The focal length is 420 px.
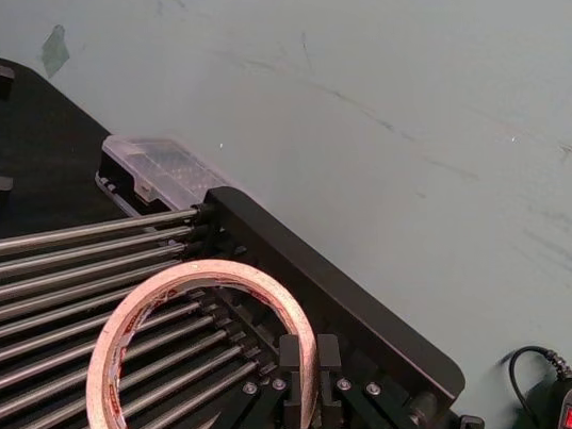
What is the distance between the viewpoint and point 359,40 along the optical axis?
348 mm

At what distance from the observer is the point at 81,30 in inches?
22.91

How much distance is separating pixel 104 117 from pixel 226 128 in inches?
8.99

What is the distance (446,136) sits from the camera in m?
0.317

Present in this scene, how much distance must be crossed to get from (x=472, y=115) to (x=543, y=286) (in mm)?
133

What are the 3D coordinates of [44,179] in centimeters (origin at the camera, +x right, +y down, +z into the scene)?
(-24.1, -3.5, 42.0)

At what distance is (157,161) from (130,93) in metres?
0.166

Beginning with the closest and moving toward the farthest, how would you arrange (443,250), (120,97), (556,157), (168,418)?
1. (168,418)
2. (556,157)
3. (443,250)
4. (120,97)

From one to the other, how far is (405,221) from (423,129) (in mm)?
76

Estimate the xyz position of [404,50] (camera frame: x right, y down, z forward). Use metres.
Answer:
(0.093, -0.129, 0.328)

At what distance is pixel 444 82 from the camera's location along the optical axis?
0.313 m

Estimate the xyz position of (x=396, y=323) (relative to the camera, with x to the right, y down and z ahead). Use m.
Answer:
(0.070, 0.068, 0.261)

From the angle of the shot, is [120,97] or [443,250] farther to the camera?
[120,97]

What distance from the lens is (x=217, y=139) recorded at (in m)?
0.460

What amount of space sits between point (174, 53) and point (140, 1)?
87 mm

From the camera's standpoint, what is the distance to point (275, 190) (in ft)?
1.384

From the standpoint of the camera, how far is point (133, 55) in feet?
1.718

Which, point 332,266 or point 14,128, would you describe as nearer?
point 332,266

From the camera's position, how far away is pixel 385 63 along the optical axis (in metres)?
0.338

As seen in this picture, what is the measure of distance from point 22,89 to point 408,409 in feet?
2.077

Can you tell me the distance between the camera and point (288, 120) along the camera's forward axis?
402 mm

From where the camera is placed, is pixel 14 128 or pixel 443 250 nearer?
pixel 443 250

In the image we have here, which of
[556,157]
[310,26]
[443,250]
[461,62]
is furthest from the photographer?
[310,26]
